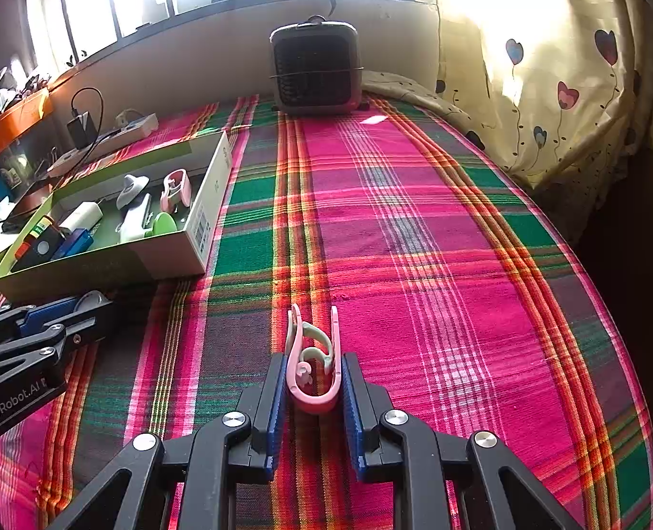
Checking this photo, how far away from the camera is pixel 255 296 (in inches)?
6.11

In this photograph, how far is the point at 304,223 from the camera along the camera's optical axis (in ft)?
0.640

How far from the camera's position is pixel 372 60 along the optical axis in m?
0.464

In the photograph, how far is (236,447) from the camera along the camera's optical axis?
0.065 m

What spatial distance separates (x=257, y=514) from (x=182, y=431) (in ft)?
0.164

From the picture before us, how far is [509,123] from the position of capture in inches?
14.49

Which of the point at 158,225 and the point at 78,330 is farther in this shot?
the point at 158,225

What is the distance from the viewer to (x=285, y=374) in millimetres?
102

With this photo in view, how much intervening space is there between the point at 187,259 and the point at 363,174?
0.514 ft

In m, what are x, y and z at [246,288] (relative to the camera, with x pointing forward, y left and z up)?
(0.159, 0.044, -0.013)

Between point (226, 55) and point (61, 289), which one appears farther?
point (226, 55)

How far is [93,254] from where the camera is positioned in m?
0.141

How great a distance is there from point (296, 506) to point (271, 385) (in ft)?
0.171

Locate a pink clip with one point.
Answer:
(315, 365)

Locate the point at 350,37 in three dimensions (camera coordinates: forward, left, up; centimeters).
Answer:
(27.8, -3.3, 27.8)

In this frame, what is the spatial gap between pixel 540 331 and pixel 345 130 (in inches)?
11.03

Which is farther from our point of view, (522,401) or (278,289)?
(278,289)

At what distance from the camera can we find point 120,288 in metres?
0.164
